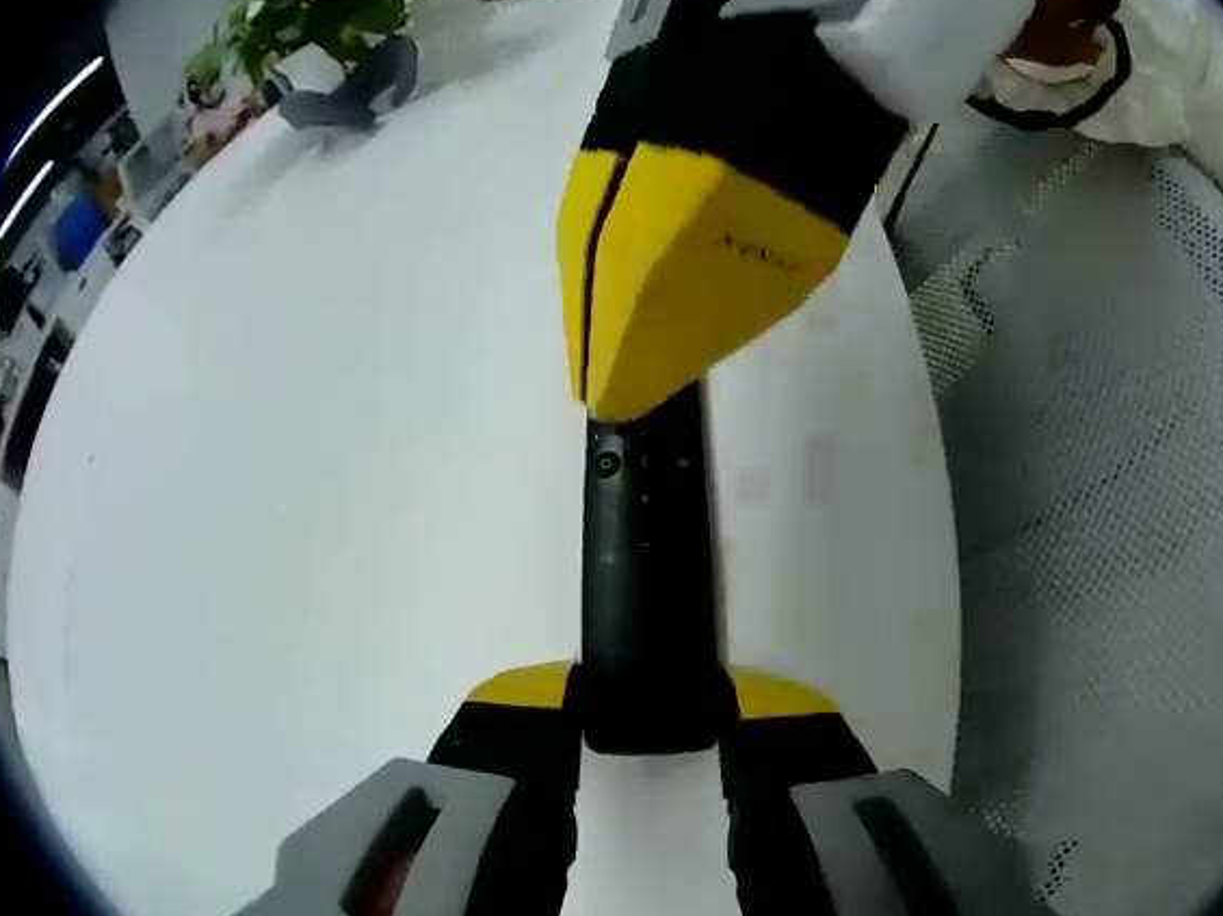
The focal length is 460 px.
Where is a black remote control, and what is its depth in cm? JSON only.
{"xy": [643, 574], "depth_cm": 11.5}
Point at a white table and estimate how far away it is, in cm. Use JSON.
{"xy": [306, 466], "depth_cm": 15.7}
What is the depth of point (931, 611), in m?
0.126
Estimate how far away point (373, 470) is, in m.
0.156
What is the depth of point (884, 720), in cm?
11.1
